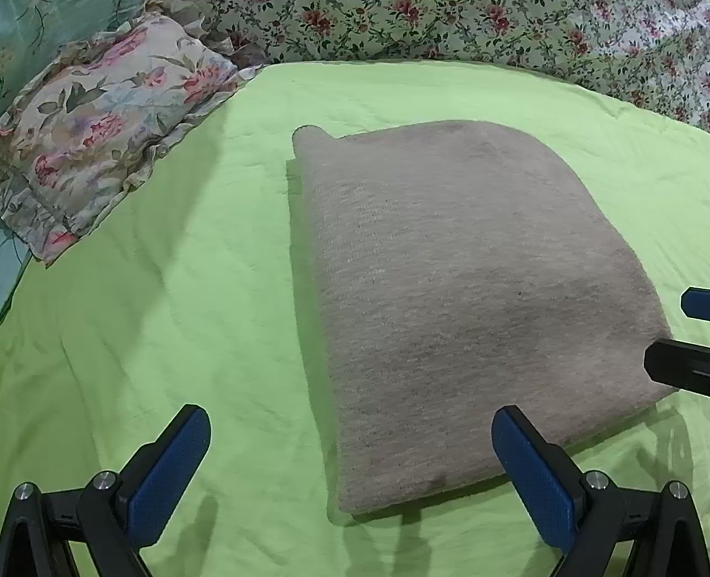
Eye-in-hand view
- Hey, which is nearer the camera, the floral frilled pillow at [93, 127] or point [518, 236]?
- Point [518, 236] is closest.
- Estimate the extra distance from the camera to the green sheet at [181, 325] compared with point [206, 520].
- I'd say 0.083 m.
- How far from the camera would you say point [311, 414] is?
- It's 0.192 m away.
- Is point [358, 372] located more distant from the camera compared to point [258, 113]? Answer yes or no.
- No
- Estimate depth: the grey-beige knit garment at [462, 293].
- Roughly 0.170 m from the viewpoint.
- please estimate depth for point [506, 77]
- It's roughly 0.426 m from the lens.
